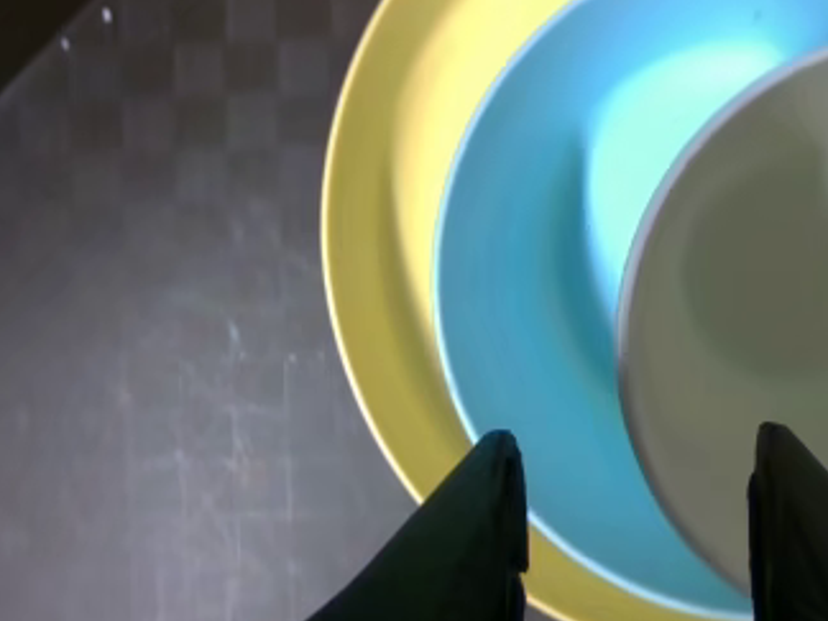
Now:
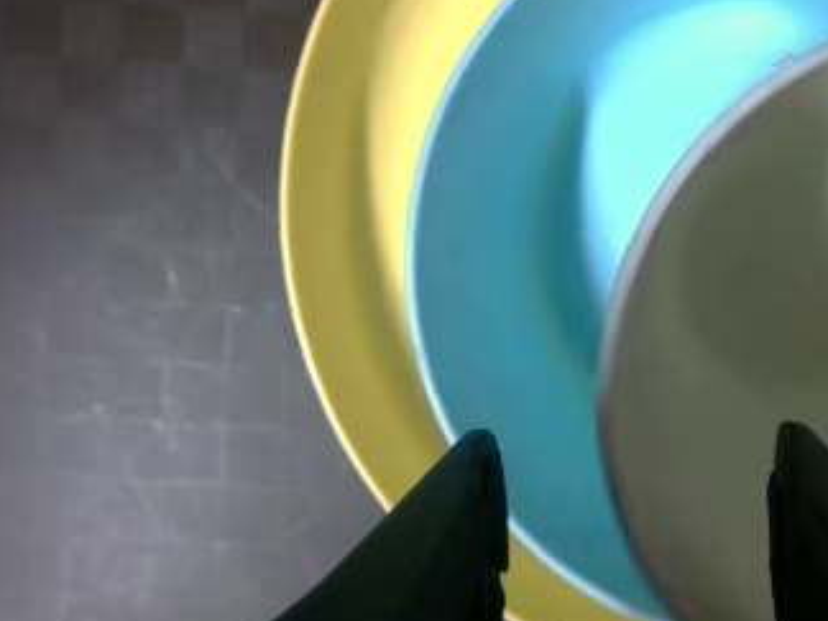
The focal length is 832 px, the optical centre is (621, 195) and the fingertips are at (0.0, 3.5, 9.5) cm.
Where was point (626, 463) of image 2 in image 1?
[656, 458]
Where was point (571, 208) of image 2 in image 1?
[578, 240]
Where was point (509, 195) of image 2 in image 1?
[520, 234]
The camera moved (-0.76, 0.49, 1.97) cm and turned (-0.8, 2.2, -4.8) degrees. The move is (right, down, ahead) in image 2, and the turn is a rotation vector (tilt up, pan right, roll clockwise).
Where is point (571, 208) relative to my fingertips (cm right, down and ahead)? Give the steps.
In image 1: (578, 240)
Lens distortion: small
With the camera's turn undone = (578, 240) rotated by (0.8, -2.2, 4.8) degrees = (543, 223)
Parallax in x = 543 − 571 = -28 px
Pixels from centre = 543 − 621 = -78 px
Depth = (focal length × move right − pixels from centre × move ahead) / parallax = (832 × (-0.76) − (-78) × 1.97) / (-28) = (-632.32 − (-153.66)) / (-28) = -478.66 / (-28) = 17.1 cm
Right of the camera = (x − centre x) × depth / focal length = (571 − 621) × 17.1 / 832 = -1.0 cm
Down from the camera = (y − centre y) × depth / focal length = (208 − 195) × 17.1 / 832 = 0.3 cm
Offset = (right, down, depth) − fingertips = (-1.0, 0.3, 17.1) − (0.0, 3.5, 9.5) = (-1.0, -3.2, 7.6) cm
Is that point where the fingertips would close? no
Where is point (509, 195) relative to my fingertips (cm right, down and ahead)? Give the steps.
In image 1: (520, 234)
Lens distortion: small
With the camera's turn undone = (520, 234) rotated by (0.8, -2.2, 4.8) degrees = (485, 213)
Parallax in x = 485 − 509 = -24 px
Pixels from centre = 485 − 621 = -136 px
Depth = (focal length × move right − pixels from centre × move ahead) / parallax = (832 × (-0.76) − (-136) × 1.97) / (-24) = (-632.32 − (-267.92)) / (-24) = -364.4 / (-24) = 15.2 cm
Right of the camera = (x − centre x) × depth / focal length = (509 − 621) × 15.2 / 832 = -2.0 cm
Down from the camera = (y − centre y) × depth / focal length = (195 − 195) × 15.2 / 832 = 0.0 cm
Offset = (right, down, depth) − fingertips = (-2.0, 0.0, 15.2) − (0.0, 3.5, 9.5) = (-2.0, -3.5, 5.7) cm
Is that point where the fingertips would close? no
